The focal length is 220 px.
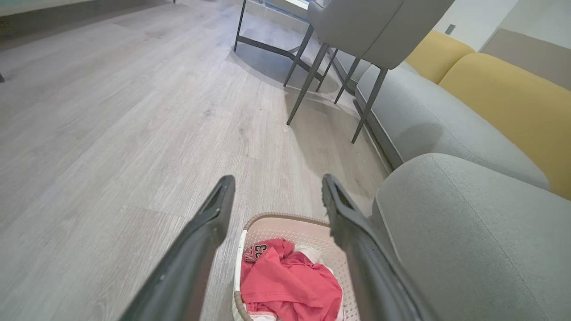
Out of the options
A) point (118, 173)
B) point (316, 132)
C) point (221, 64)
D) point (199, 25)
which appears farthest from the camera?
point (199, 25)

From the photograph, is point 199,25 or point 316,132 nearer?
point 316,132

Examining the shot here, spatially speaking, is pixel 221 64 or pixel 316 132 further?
pixel 221 64

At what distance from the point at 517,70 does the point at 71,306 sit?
2.217 metres

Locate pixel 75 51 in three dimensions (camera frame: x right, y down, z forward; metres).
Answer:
(-0.975, -0.468, 0.973)

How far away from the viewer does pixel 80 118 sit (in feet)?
2.348

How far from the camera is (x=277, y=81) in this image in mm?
1496

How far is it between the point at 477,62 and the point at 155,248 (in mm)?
2149

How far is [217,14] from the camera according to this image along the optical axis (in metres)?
2.261

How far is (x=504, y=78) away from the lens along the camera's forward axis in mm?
1299

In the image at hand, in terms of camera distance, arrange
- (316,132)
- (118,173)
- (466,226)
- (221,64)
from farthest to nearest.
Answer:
(221,64)
(316,132)
(118,173)
(466,226)

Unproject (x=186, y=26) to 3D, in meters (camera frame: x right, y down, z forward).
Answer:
(-0.766, -0.988, 1.690)

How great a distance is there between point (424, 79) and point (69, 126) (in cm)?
183.2

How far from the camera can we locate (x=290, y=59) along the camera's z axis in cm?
195.2

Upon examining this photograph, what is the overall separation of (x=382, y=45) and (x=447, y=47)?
1.318 metres

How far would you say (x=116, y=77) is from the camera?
0.941 meters

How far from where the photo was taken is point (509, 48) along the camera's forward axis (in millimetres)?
1607

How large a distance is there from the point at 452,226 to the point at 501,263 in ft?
0.348

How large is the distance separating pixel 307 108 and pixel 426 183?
0.863 meters

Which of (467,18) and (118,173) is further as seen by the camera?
(467,18)

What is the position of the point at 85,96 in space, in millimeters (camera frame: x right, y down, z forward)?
(-752, -211, 798)

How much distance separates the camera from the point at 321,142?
1.103 m

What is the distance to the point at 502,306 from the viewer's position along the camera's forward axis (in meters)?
0.353
